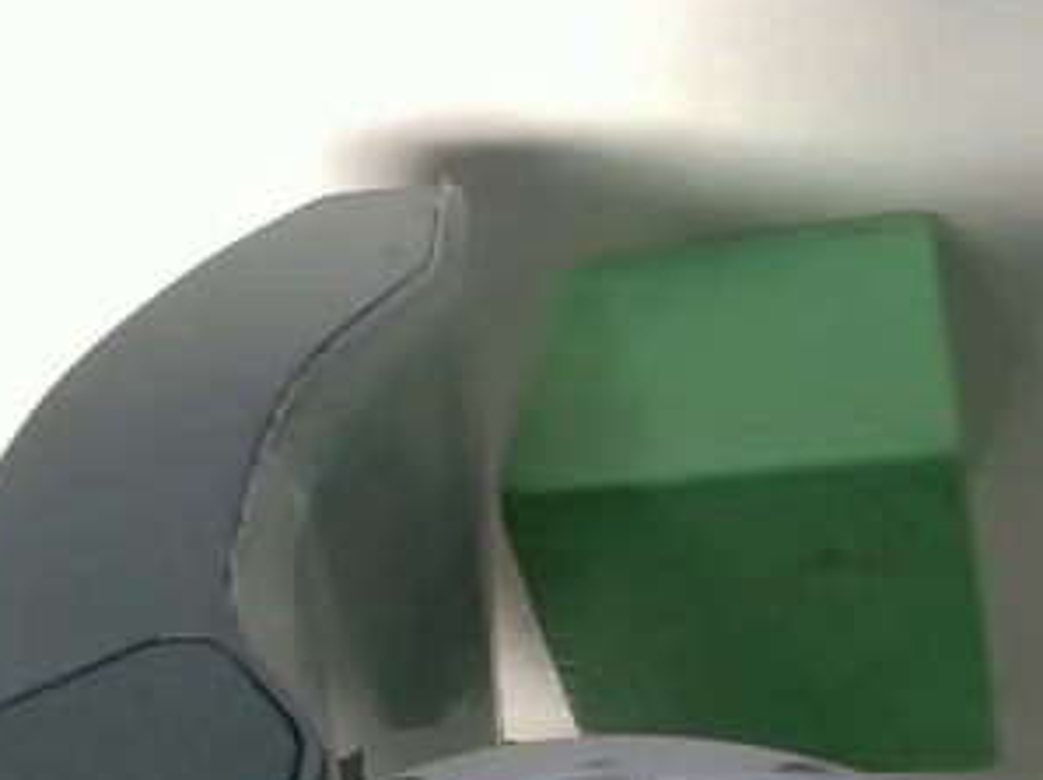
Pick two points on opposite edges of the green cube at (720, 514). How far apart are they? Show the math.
True span ≈ 3.9 cm
Edges: (511, 536), (967, 489)
Apparent span = √((967 − 511)² + (536 − 489)²) = 458 px
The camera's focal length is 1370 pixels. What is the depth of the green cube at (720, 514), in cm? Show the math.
Distance from the camera = focal length × true span / apparent span = 1370 × 3.9 / 458 = 11.7 cm
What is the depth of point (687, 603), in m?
0.122
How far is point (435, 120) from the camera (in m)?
0.147
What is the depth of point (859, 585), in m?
0.117
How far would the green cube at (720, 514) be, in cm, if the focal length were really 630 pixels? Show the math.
Distance from the camera = focal length × true span / apparent span = 630 × 3.9 / 458 = 5.4 cm
